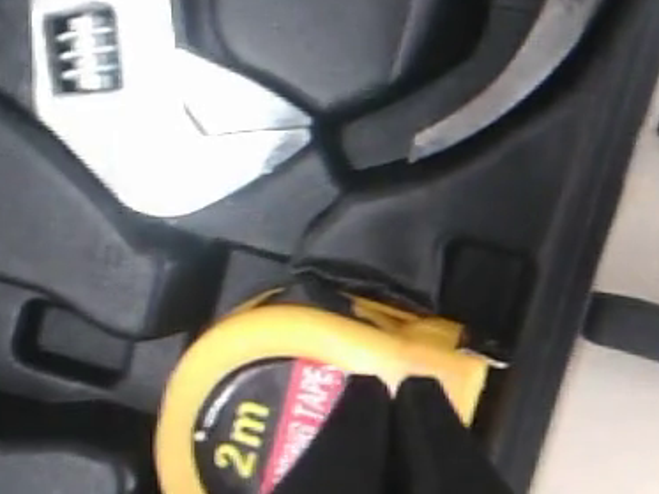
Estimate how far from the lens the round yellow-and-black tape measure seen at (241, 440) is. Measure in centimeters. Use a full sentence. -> The z-distance from the camera to the round yellow-and-black tape measure seen at (241, 440) is 16.6 centimeters.
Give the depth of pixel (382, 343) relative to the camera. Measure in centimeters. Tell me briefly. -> Pixel (382, 343) has a depth from the camera of 15.7 centimeters.
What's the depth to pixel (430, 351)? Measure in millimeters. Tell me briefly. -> In camera coordinates, pixel (430, 351) has a depth of 155 millimeters.
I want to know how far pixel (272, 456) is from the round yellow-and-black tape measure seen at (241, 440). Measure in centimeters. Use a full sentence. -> The segment joining pixel (272, 456) and the round yellow-and-black tape measure seen at (241, 440) has a length of 0.7 centimeters.
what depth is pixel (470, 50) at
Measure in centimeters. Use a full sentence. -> In this image, the depth of pixel (470, 50) is roughly 17.5 centimeters.
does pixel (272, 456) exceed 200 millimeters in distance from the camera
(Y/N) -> N
